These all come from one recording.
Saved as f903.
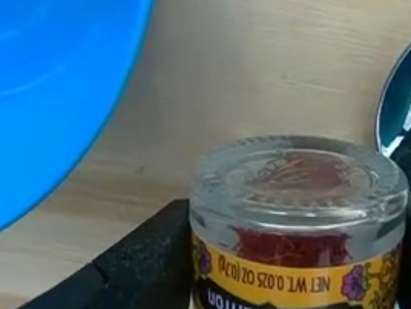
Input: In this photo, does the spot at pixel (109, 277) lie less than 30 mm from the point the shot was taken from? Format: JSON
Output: {"value": false}
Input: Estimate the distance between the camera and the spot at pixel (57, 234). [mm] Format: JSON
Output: {"value_mm": 137}
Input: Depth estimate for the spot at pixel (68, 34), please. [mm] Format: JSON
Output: {"value_mm": 111}
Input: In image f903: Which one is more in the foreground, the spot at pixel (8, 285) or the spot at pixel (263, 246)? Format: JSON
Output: {"value": "spot at pixel (263, 246)"}
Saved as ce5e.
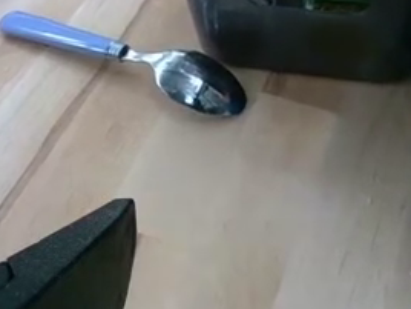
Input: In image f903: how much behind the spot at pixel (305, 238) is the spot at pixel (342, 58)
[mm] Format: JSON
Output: {"value_mm": 31}
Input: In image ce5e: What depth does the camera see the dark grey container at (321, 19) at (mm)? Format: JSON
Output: {"value_mm": 226}
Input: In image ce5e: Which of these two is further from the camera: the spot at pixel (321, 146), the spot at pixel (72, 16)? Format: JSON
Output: {"value": "spot at pixel (72, 16)"}
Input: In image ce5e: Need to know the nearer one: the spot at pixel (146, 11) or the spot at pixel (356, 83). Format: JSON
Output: {"value": "spot at pixel (356, 83)"}
